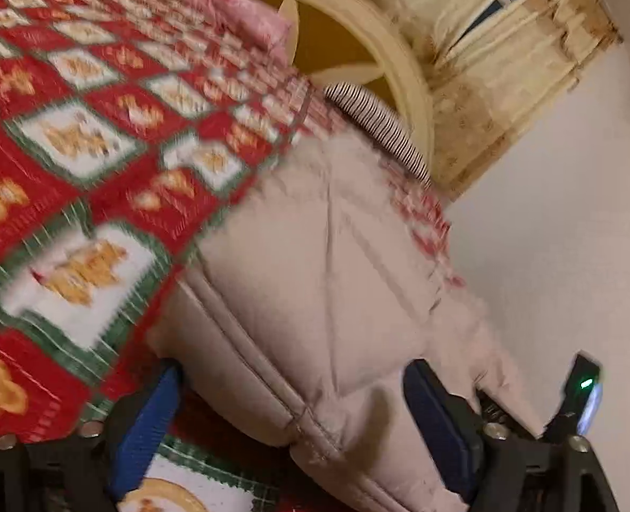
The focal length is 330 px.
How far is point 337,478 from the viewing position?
0.372 feet

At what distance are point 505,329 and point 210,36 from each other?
185.5cm

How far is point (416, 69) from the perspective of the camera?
1474 millimetres

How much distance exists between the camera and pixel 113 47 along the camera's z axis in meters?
0.309

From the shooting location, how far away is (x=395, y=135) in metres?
1.375

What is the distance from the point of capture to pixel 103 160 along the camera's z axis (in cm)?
19.5

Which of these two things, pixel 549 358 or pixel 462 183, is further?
pixel 462 183

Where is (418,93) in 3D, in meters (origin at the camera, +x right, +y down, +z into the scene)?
(0.563, -0.865, 1.546)

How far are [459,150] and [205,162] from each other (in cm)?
178.2

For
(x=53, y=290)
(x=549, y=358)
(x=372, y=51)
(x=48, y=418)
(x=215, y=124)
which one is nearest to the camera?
(x=48, y=418)

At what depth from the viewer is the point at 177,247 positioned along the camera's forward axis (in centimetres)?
19.8

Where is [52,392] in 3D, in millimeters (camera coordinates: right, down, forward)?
(-103, 53, 90)

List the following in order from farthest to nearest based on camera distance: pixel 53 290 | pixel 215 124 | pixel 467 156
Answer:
1. pixel 467 156
2. pixel 215 124
3. pixel 53 290

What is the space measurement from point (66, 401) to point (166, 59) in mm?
476

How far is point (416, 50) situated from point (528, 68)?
70.2cm

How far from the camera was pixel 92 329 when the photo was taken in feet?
0.402

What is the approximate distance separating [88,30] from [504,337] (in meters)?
1.971

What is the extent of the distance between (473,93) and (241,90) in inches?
60.90

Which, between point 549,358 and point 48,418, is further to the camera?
point 549,358

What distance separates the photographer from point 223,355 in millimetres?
108

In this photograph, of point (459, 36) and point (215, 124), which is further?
point (459, 36)

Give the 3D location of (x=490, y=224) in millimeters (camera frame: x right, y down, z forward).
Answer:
(1182, -219, 1986)

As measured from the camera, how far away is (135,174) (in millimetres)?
212
